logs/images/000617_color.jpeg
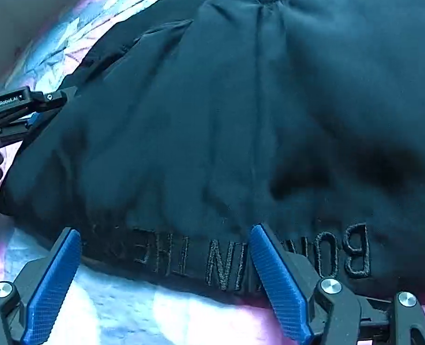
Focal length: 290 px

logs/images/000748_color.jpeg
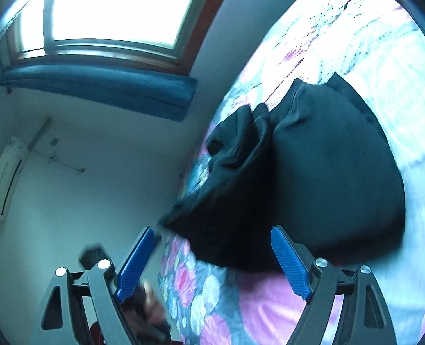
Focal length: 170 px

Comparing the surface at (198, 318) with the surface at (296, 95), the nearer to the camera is the surface at (296, 95).
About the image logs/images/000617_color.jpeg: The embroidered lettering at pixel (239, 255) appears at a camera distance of 117 mm.
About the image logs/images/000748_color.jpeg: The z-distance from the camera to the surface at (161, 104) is 775 mm.
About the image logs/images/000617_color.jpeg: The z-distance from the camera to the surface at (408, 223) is 82 mm.
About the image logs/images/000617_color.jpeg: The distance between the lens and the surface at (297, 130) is 118 mm.
